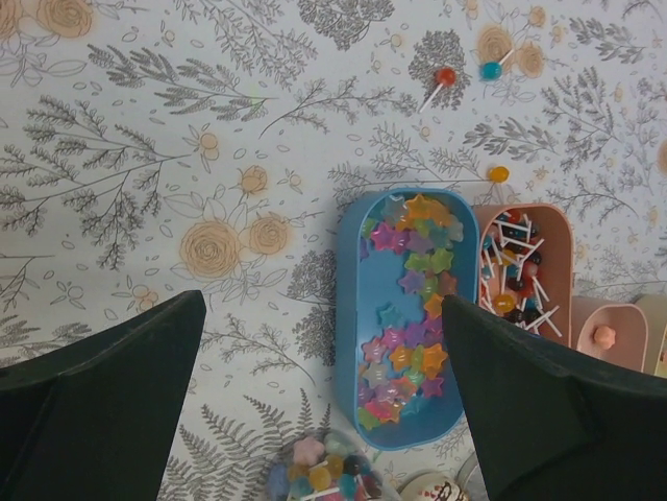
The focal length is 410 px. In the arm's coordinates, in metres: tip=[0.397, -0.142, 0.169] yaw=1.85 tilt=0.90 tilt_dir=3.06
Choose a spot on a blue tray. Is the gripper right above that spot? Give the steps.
Blue tray: at (367, 286)
Spot straight below the gripper: (239, 269)
Offset right in the picture ≈ 0.097 m
Offset up in the picture ≈ -0.015 m
Picture right, in the arm's axes = (cos(yaw), sin(yaw)) = (cos(1.85), sin(1.85)) = (-0.276, 0.961)
Picture up, in the arm's axes = (-sin(yaw), cos(yaw)) = (-0.961, -0.276)
Move = offset right × picture right + offset up × picture up = 0.097 × (-0.276, 0.961) + (-0.015) × (-0.961, -0.276) = (-0.012, 0.097) m
Target = tip + move = (0.397, -0.142) + (-0.012, 0.097) = (0.385, -0.045) m
Distance to move = √((-0.012)² + 0.097²) = 0.098 m
Lined up (within 0.02 m)? 0.098 ≥ 0.02, so no
